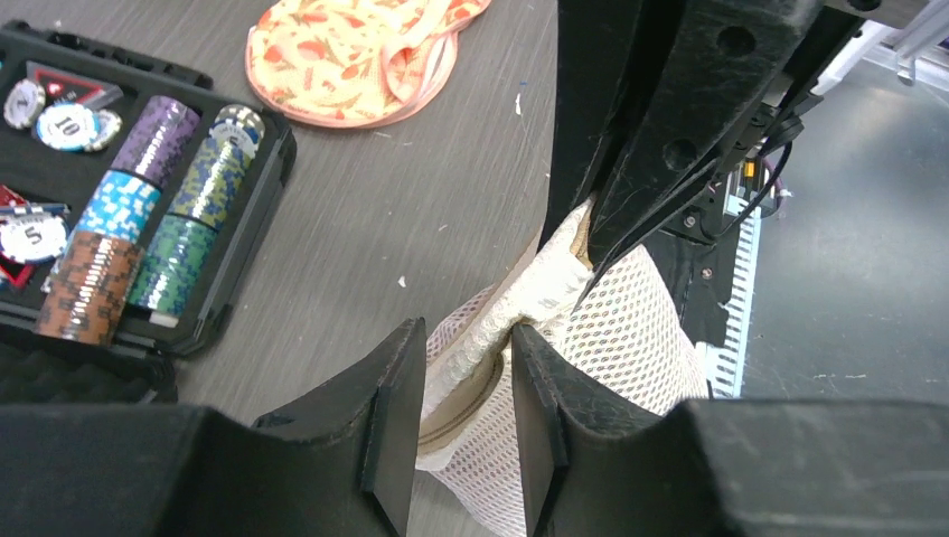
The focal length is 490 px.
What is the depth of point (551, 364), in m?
0.103
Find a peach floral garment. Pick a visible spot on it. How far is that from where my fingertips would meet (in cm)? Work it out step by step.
Where the fingertips would meet: pixel (466, 329), depth ≈ 14.9 cm
Peach floral garment: pixel (350, 58), depth ≈ 45.9 cm
Forward = object depth - fingertip depth = 45.9 - 14.9 = 31.0 cm
Right of the fingertips ≈ -11.5 cm
Down from the fingertips ≈ -22.1 cm
Total distance = sqrt(forward^2 + right^2 + down^2) = sqrt(31.0^2 + (-11.5)^2 + (-22.1)^2) = 39.8 cm
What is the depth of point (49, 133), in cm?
36.7
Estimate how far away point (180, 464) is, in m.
0.032
